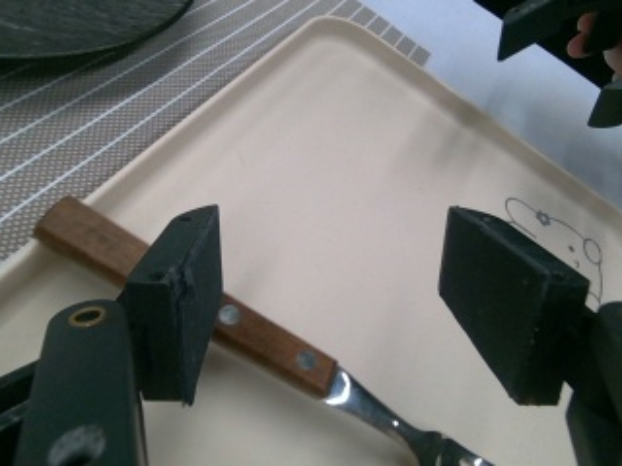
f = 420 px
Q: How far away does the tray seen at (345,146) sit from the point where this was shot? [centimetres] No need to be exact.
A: around 23 cm
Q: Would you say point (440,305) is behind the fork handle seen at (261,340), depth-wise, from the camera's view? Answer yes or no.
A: yes
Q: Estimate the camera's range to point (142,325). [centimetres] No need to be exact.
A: around 7 cm
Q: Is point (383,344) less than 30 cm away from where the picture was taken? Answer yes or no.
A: yes
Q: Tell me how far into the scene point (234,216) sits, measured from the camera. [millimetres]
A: around 174 mm
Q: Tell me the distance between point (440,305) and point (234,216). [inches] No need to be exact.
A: around 4 in
